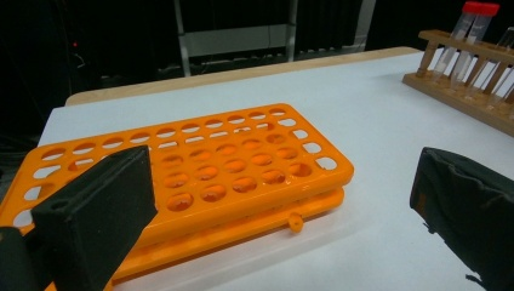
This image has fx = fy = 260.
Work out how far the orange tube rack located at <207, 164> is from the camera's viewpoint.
208 mm
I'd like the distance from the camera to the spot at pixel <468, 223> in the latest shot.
67 mm
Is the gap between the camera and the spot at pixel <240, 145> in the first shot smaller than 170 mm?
no
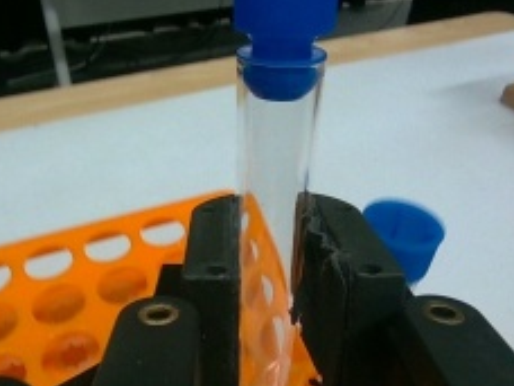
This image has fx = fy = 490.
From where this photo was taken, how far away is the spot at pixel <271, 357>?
92 mm
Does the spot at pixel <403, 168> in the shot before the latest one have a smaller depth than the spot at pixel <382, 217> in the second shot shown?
no
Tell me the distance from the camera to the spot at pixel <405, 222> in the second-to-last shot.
222 mm
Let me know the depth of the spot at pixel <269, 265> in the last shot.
83 mm
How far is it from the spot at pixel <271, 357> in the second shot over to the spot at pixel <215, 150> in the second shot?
252 mm
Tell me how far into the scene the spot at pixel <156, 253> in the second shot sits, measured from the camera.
186 mm
